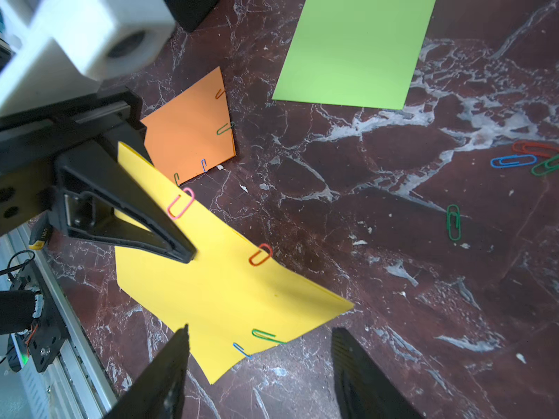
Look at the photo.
- Estimate depth: the spot at pixel (141, 145).
- Approximately 132 mm.
- depth of the spot at pixel (129, 267) relative to the spot at pixel (139, 401), how much more
- Approximately 128 mm.
- Which one is closer up, the spot at pixel (63, 100) or the spot at pixel (443, 223)?
- The spot at pixel (63, 100).
- Check whether the distance from the camera to the spot at pixel (255, 53) exceeds 600 mm.
- Nope.
- Looking at this photo, what's the depth of the spot at pixel (257, 369)?
- Approximately 238 mm.
- Q: distance between the spot at pixel (443, 223) and the spot at pixel (139, 401)?
- Approximately 235 mm.
- how far away is the spot at pixel (141, 145) from the spot at pixel (257, 369)
- Approximately 222 mm.
- How far is the spot at pixel (129, 267) located from the spot at pixel (255, 53)?
- Approximately 302 mm.
